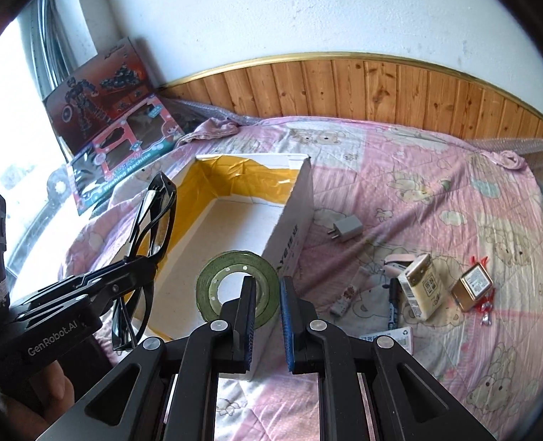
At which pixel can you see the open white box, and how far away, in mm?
[296, 217], 285 mm

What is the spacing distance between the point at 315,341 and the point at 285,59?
2.265ft

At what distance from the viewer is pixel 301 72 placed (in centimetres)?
54.1

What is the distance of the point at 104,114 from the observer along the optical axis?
0.619 meters

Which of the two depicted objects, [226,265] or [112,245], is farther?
[112,245]

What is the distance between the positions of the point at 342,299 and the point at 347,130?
0.497 metres

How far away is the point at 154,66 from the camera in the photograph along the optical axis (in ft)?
2.161

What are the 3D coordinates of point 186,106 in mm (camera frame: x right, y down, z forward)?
(-336, -458, 745)

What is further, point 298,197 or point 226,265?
point 298,197

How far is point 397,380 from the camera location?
0.147 feet

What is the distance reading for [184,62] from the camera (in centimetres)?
62.4

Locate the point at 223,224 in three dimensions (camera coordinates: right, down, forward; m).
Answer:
(-0.094, 0.009, 0.425)

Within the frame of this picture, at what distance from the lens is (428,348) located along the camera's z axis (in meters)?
0.198

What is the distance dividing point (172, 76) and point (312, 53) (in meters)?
0.566

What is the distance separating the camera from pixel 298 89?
0.590 meters

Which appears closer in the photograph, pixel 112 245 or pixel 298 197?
pixel 298 197

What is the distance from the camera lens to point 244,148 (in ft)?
2.025

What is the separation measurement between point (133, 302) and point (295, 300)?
0.120 metres
